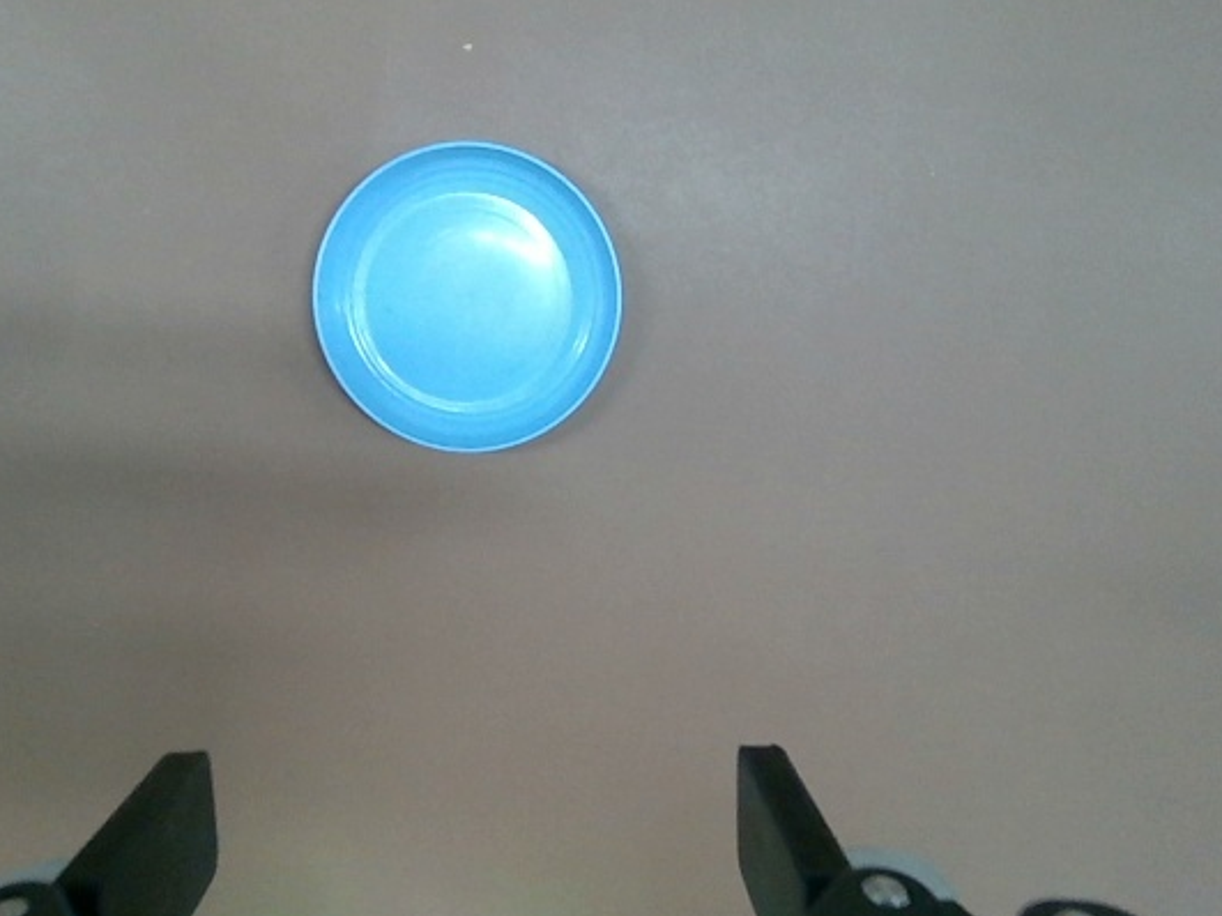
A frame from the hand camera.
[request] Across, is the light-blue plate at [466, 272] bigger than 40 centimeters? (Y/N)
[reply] N
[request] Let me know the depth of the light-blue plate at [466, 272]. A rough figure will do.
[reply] I'd estimate 23 inches.
